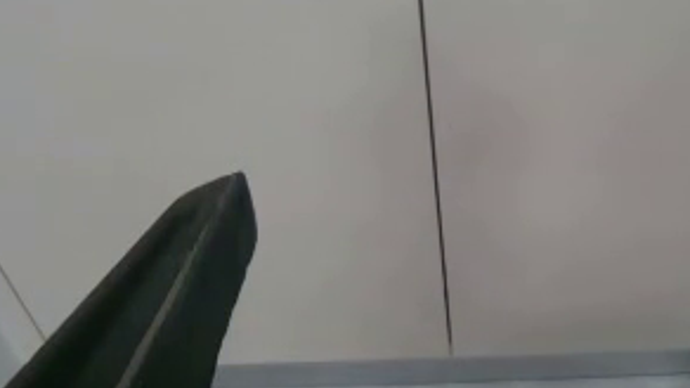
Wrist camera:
What depth does the camera see pixel (x=417, y=173) at?
A) 61 millimeters
B) 649 millimeters
C) 296 millimeters
D) 135 millimeters
B
For this image, determine the depth of pixel (x=350, y=57).
A) 583 millimeters
B) 291 millimeters
A
What's the camera's distance to pixel (x=119, y=147)?
A) 1336 millimeters
B) 663 millimeters
C) 329 millimeters
D) 163 millimeters
B
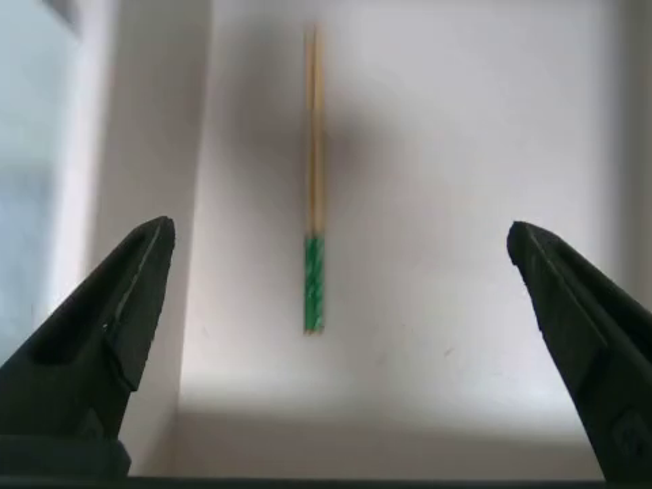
What depth does the camera see pixel (x=237, y=431) at?
A) 651 millimeters
B) 326 millimeters
C) 164 millimeters
B
For this image, determine the depth of pixel (x=318, y=368).
A) 334 millimeters
B) 579 millimeters
C) 1005 millimeters
D) 1744 millimeters
A
What's the camera's distance to pixel (x=330, y=150)?
A) 158 millimeters
B) 350 millimeters
C) 235 millimeters
D) 520 millimeters
B
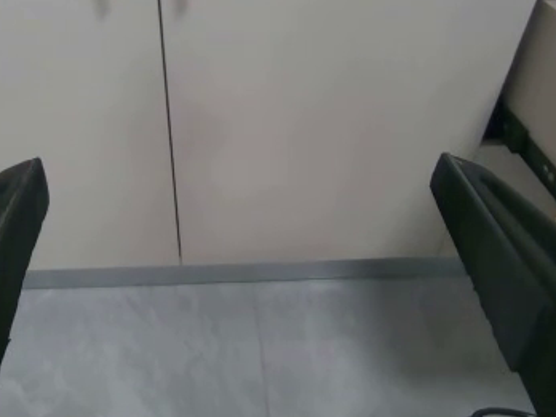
What depth does the camera see pixel (x=424, y=305) at?
A) 4309 millimeters
B) 443 millimeters
C) 2019 millimeters
D) 946 millimeters
D
For this image, determine the depth of pixel (x=198, y=32).
A) 285 millimeters
B) 566 millimeters
B
What's the camera's distance to pixel (x=266, y=406)?
A) 538 millimeters
B) 1178 millimeters
C) 1743 millimeters
D) 796 millimeters
D
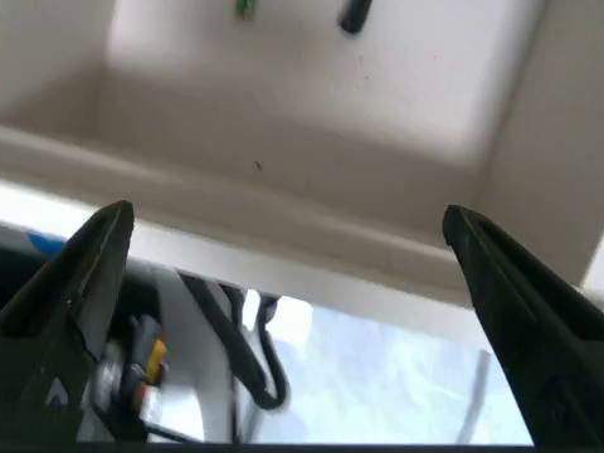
What depth does the camera see pixel (x=496, y=66) at?
A) 641 millimeters
B) 355 millimeters
B
For this image, determine the depth of pixel (x=166, y=97).
A) 649 millimeters
B) 328 millimeters
B
What's the camera's distance to pixel (x=175, y=135)?
A) 151 millimeters
B) 331 millimeters
B
